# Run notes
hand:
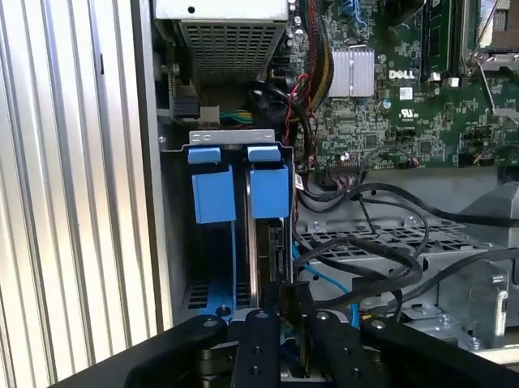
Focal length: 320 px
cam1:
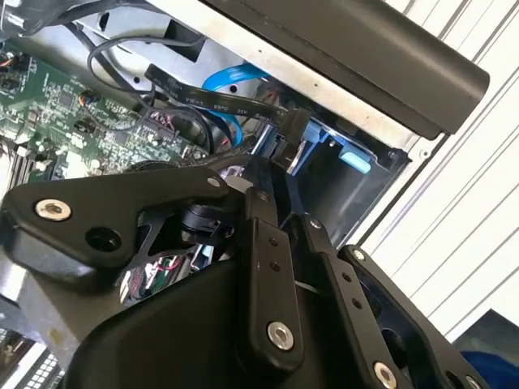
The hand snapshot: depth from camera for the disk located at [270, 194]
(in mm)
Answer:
171 millimetres.
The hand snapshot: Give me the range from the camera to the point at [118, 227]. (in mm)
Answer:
316 millimetres.
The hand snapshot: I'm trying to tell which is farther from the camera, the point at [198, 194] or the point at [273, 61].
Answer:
The point at [273, 61].
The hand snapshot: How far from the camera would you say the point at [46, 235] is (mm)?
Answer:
307 millimetres.
